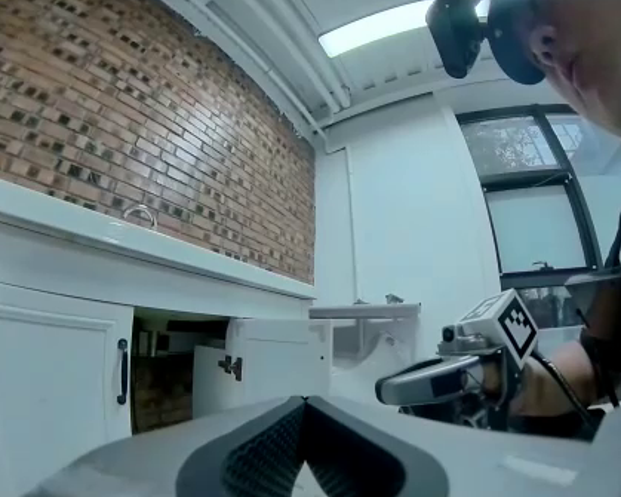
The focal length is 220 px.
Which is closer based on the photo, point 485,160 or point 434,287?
point 434,287

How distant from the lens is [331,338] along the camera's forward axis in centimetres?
41.2

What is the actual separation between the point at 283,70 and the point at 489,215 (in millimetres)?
2155

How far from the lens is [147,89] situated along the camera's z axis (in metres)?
0.832

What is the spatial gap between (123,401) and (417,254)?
1636 mm

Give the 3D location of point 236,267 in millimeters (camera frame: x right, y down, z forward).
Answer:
(-191, 48, 555)

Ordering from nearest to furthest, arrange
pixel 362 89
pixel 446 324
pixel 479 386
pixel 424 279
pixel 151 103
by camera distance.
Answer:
pixel 479 386
pixel 151 103
pixel 446 324
pixel 424 279
pixel 362 89

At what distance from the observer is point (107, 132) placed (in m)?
0.672

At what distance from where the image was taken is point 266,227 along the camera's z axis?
141.3 centimetres

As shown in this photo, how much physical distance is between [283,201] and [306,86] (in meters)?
1.307

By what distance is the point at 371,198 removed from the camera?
5.835 feet

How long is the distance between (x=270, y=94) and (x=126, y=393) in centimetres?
215.9

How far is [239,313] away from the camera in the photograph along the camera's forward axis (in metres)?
0.575

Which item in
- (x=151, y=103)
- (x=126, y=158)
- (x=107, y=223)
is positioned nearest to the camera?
(x=107, y=223)

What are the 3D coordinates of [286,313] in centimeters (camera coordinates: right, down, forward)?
(-8.2, 22.7, 75.1)

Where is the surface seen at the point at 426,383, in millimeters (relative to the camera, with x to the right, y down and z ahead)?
(110, 122, 174)

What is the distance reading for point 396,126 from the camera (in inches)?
74.78

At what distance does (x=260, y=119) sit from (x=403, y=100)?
4.684 ft

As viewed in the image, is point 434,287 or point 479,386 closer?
point 479,386

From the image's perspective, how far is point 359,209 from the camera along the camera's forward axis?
179.2 cm

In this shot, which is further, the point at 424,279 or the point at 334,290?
the point at 334,290

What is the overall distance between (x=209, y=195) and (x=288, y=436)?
1188 mm

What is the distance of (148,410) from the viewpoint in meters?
0.585
